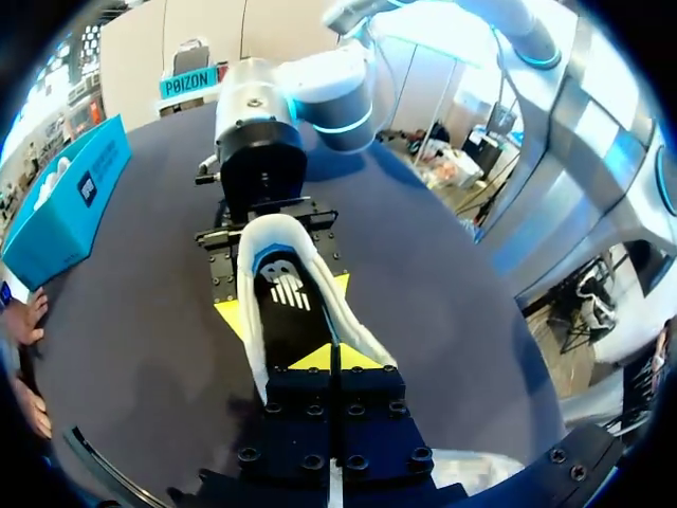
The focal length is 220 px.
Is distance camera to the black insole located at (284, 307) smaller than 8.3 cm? No
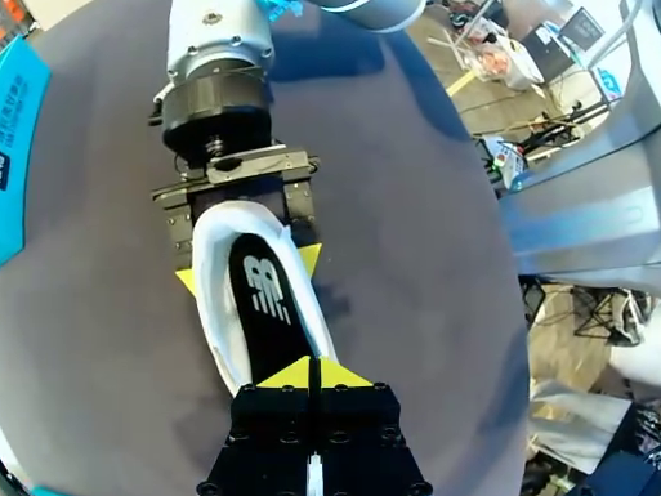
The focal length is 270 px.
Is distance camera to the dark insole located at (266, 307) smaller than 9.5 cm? No
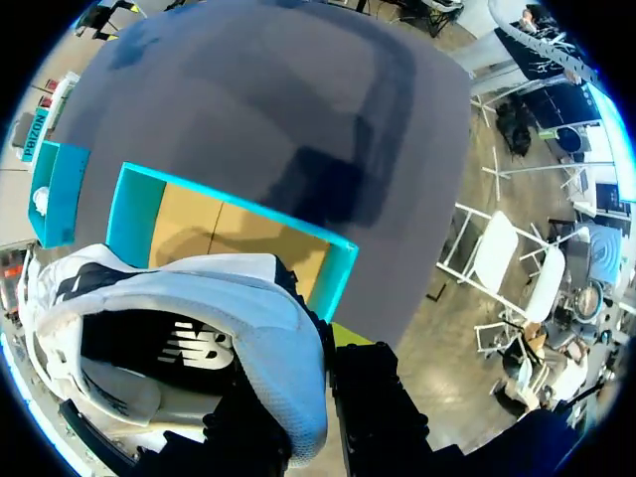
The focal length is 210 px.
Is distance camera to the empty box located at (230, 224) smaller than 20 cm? No
